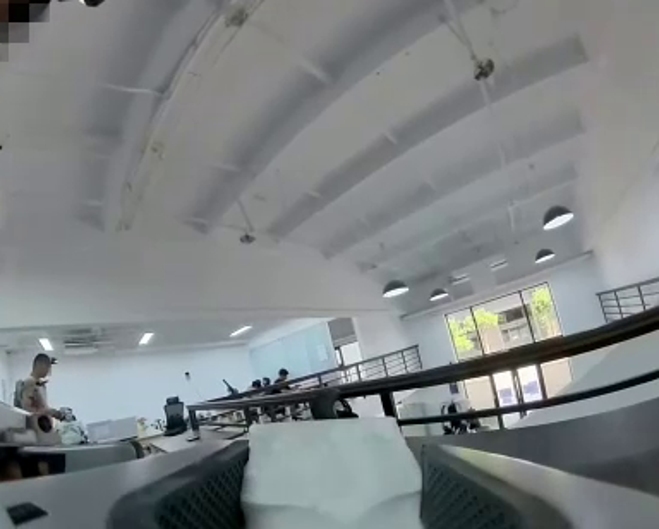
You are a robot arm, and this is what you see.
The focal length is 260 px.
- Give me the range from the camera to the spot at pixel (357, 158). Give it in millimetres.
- Approximately 3798 mm
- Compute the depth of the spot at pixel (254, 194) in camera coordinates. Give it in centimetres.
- Approximately 400.8 cm
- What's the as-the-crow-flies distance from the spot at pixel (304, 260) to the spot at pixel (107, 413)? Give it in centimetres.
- Approximately 650.8 cm
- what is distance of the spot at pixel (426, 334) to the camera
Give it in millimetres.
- Approximately 6760 mm
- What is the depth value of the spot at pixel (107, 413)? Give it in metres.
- Approximately 4.855 m
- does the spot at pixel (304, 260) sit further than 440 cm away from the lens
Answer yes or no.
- Yes
